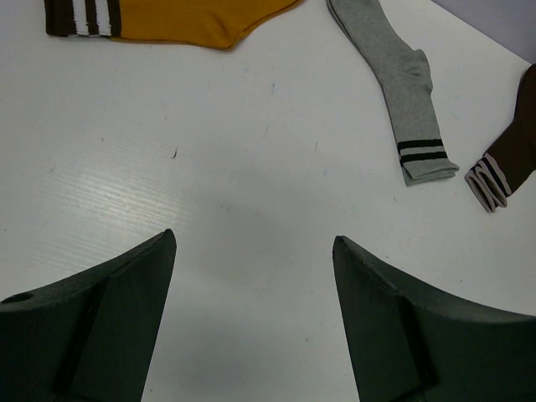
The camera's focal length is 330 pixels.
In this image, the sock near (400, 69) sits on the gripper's right.
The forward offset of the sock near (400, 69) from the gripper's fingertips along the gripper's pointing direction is 35.4 centimetres.
